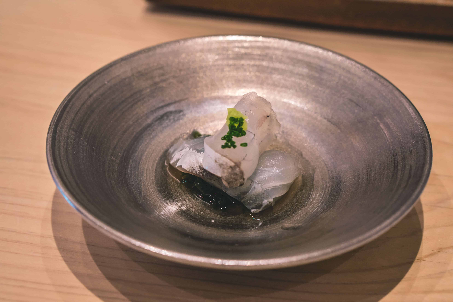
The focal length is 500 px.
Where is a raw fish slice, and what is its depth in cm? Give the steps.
Position in the image: (254, 187)
Edge pixels: (168, 156), (290, 185)
Size in the image = √((290 - 168)² + (185 - 156)²) = 125 px
Real size ≈ 5.6 cm
Depth = focal length · real size / size in the image = 500 · 5.6 / 125 = 22.4 cm
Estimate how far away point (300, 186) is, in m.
0.230
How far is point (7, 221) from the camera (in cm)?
21.9
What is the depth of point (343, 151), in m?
0.238
